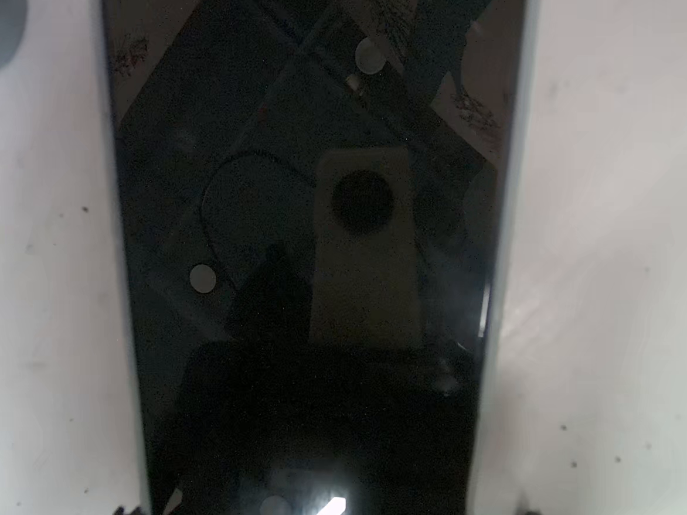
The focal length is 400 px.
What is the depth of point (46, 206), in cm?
8.2
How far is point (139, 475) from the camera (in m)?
0.094
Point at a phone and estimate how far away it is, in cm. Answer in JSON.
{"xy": [315, 98], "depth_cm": 7.1}
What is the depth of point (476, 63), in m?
0.069
